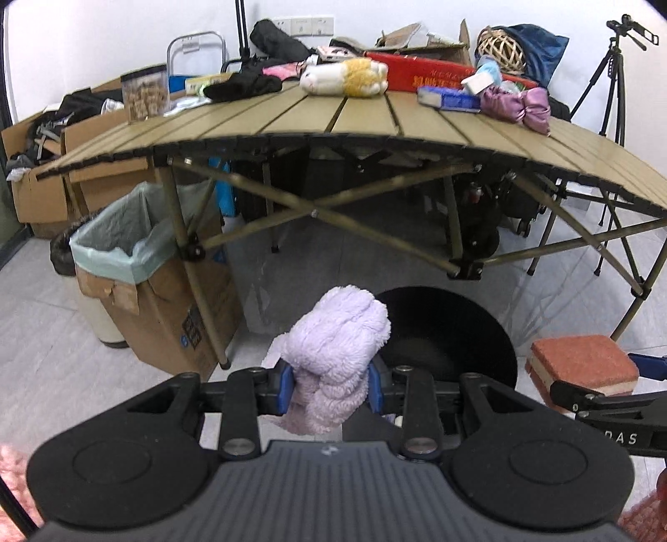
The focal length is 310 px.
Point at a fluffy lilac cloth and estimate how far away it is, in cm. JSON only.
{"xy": [329, 349], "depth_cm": 12.4}
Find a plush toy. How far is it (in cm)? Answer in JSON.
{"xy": [357, 78], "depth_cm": 35.7}
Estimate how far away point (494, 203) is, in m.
0.79
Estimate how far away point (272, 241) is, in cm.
91.9
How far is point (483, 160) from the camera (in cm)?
21.8
